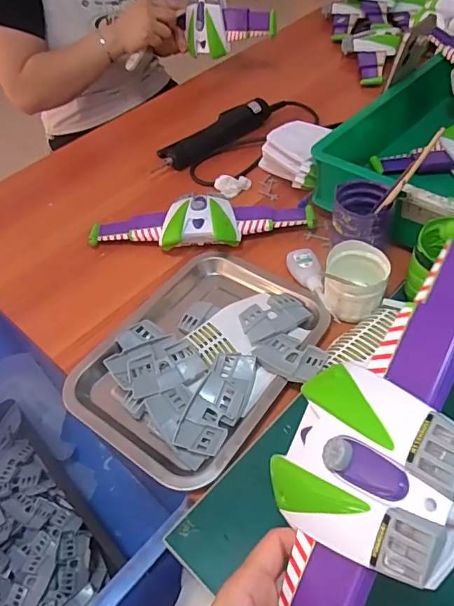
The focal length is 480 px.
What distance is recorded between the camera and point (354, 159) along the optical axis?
64.7 centimetres

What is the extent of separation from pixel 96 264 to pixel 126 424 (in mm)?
235

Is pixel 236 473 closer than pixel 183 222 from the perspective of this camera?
Yes

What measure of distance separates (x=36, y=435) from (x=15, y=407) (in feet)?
0.21

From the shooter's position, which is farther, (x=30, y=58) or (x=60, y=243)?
(x=30, y=58)

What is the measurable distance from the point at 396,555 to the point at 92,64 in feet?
3.17

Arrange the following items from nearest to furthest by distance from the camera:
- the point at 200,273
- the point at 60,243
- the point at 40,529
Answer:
the point at 200,273 < the point at 60,243 < the point at 40,529

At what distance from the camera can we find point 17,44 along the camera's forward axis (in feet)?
2.82

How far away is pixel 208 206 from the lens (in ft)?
1.98

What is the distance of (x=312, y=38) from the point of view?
1000mm

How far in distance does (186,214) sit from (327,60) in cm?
55.9

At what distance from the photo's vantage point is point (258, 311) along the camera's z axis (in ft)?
1.68

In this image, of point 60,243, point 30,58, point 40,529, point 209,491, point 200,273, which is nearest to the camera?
point 209,491

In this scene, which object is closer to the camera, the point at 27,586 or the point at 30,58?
the point at 27,586

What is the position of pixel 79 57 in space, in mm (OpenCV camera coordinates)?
(-276, -459, 893)

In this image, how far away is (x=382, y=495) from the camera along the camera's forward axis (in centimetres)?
21.5

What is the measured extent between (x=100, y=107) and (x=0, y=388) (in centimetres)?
61.0

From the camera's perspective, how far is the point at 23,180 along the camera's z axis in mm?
753

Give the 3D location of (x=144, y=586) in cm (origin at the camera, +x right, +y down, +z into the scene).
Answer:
(-7.9, 27.3, 45.9)

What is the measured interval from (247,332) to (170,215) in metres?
0.20

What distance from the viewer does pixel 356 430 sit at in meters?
0.24

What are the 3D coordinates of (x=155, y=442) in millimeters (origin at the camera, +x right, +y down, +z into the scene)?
(-67, 131, 448)

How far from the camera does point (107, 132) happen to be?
0.88 meters
